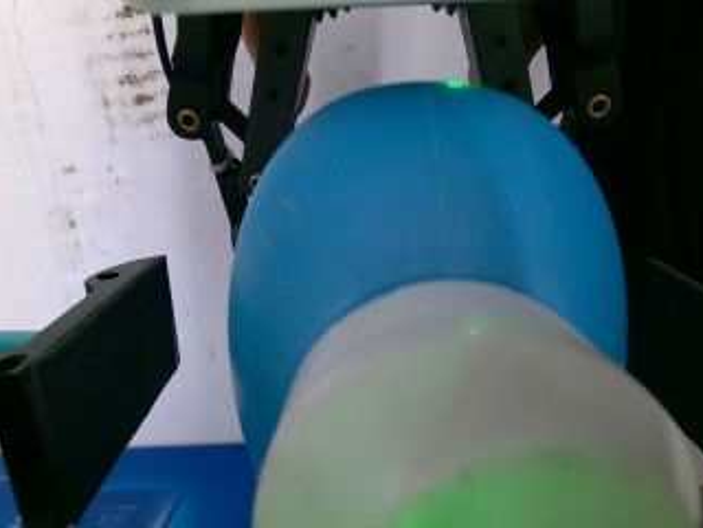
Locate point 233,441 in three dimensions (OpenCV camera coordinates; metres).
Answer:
(-0.077, 0.117, 0.315)

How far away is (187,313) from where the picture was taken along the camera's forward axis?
11.61 inches

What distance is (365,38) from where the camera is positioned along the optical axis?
263 mm

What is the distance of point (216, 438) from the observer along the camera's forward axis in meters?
0.31

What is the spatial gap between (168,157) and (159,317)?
0.672ft

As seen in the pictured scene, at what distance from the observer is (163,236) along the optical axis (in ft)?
0.93

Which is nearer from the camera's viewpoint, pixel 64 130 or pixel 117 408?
pixel 117 408

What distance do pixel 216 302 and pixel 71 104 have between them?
138mm

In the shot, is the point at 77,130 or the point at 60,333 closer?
the point at 60,333

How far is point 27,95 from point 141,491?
23.3 cm

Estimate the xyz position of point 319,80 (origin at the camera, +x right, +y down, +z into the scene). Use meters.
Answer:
(-0.018, -0.103, 0.267)

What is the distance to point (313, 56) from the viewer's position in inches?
10.39

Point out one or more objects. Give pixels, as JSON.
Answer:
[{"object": "white cap", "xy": [473, 430]}]

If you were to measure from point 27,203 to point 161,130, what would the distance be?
91 millimetres

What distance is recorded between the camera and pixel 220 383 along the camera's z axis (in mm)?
306

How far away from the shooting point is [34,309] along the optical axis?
11.51 inches

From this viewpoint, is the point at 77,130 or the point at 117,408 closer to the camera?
the point at 117,408

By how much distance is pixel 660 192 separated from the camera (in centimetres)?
33.1
